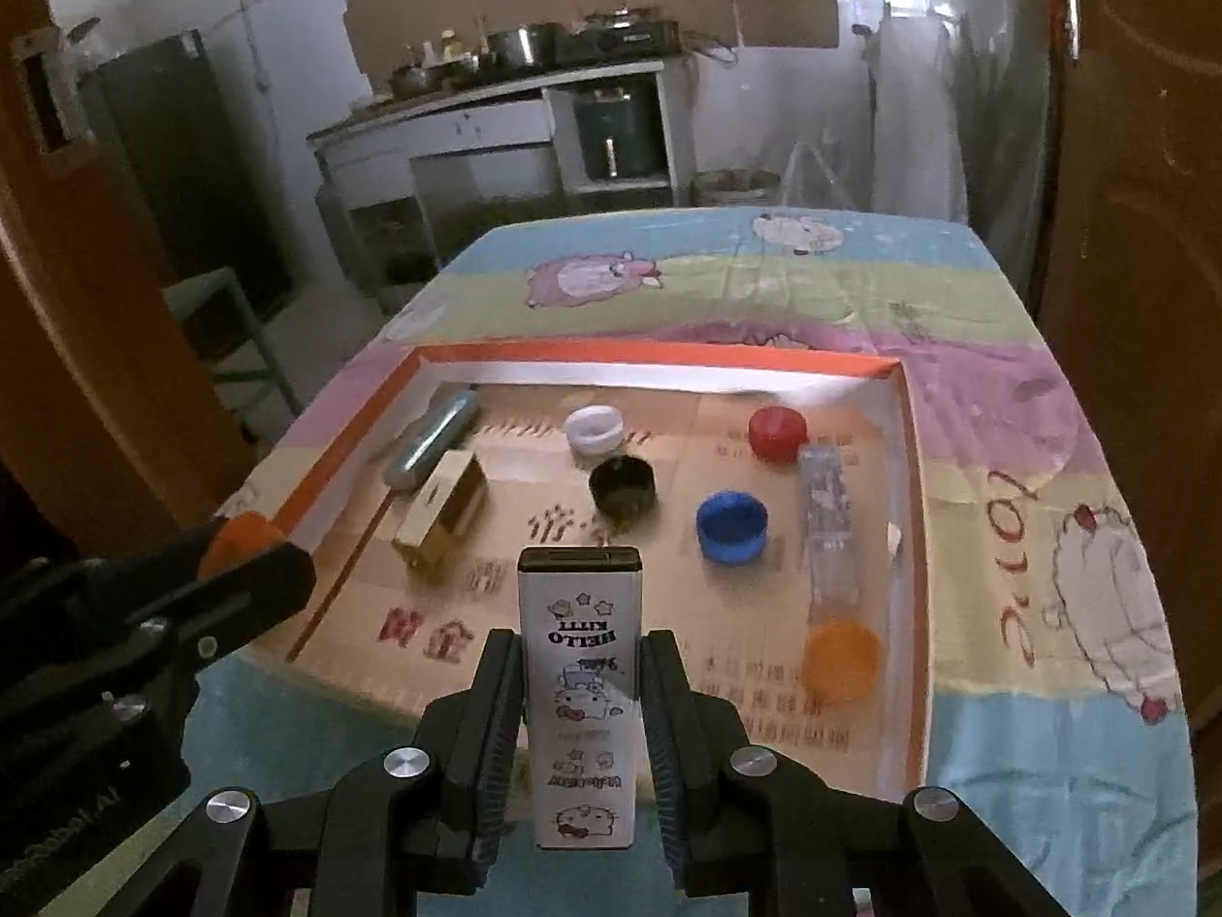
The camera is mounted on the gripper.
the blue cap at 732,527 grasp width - 30 mm
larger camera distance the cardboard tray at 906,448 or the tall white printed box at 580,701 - The cardboard tray
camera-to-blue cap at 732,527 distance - 242 mm
